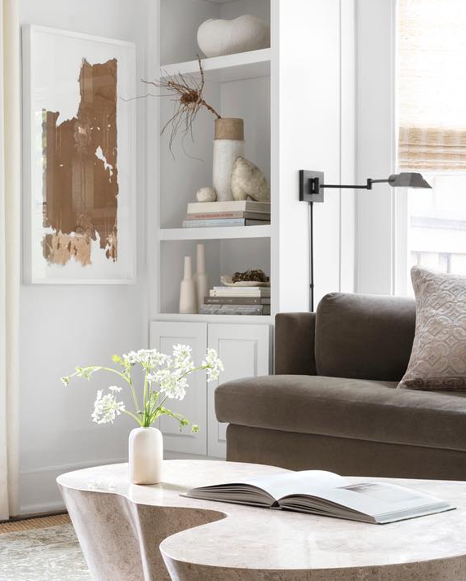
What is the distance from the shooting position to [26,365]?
452 cm

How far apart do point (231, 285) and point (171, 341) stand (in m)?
0.37

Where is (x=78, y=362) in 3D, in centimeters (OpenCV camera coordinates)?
(-65, 30, 472)

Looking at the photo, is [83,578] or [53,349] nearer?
[83,578]

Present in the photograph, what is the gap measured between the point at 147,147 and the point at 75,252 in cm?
65

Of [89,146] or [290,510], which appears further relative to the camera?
[89,146]

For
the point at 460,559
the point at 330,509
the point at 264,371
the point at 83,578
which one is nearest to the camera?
the point at 460,559

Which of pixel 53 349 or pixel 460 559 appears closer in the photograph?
pixel 460 559

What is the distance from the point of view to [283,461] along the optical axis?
3857 millimetres

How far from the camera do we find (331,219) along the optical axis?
4768 mm

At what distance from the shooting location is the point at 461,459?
10.8 ft

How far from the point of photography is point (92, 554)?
9.03ft

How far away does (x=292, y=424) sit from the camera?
3.78 m

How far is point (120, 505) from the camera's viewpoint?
2618 mm

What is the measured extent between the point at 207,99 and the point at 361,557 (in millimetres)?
3446

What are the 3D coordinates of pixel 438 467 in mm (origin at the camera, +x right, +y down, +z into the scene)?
(621, 535, 3343)

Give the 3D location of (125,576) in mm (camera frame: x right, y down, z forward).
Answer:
(-258, 687, 2682)

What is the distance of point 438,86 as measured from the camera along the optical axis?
4.81m

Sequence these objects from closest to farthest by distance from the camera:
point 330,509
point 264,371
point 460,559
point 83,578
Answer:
point 460,559, point 330,509, point 83,578, point 264,371

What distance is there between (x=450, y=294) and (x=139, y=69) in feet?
6.23

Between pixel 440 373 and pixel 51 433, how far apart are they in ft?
5.58

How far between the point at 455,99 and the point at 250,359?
144 cm

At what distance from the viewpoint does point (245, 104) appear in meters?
5.10
